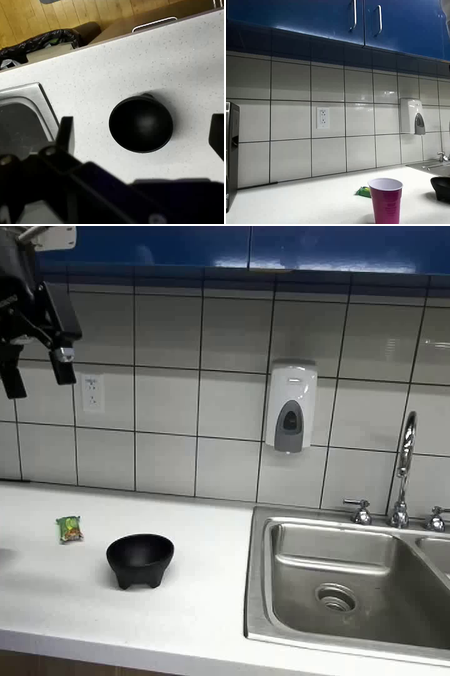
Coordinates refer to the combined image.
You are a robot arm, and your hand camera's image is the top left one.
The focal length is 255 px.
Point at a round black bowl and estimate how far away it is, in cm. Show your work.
Pixel: (140, 125)
Opposite edges: (119, 102), (162, 146)
Size in pixels = √((162 - 119)² + (146 - 102)²) = 62 px
Real size ≈ 12.1 cm
Distance = focal length · real size / size in pixels = 255 · 12.1 / 62 = 49.8 cm
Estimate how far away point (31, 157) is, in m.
0.119
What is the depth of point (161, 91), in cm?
52.2
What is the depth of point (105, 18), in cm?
136.8
